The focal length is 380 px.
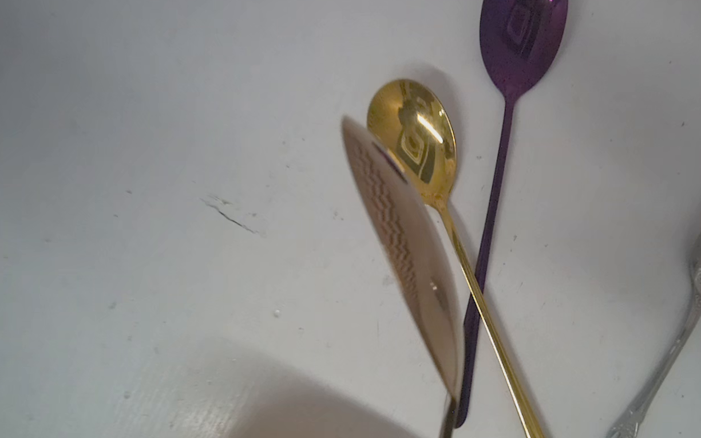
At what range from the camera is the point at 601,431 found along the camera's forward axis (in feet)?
0.546

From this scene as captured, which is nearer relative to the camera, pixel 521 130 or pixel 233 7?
pixel 521 130

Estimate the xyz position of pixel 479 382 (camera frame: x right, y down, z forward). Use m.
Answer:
(0.067, 0.078, 0.182)

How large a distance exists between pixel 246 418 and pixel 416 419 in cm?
9.2

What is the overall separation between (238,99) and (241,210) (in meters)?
0.057

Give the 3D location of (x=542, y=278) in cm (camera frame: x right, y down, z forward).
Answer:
(9.8, 2.8, 18.2)

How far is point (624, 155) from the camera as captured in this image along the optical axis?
180 millimetres

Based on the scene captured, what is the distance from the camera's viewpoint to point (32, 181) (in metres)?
0.253

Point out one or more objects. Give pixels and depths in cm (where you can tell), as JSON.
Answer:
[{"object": "bench", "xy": [77, 148], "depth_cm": 24.9}, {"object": "gold spoon", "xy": [412, 139], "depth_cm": 19.3}, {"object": "purple spoon", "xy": [523, 16], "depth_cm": 18.4}, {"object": "copper spoon", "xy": [403, 253]}]

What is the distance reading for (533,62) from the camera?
18.5 centimetres

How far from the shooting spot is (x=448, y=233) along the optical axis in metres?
0.194

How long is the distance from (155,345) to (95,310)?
40 mm

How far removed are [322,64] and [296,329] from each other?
13.4cm

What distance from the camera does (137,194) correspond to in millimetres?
238

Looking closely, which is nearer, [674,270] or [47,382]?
[674,270]

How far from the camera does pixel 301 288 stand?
0.687ft

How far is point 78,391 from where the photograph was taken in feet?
0.762
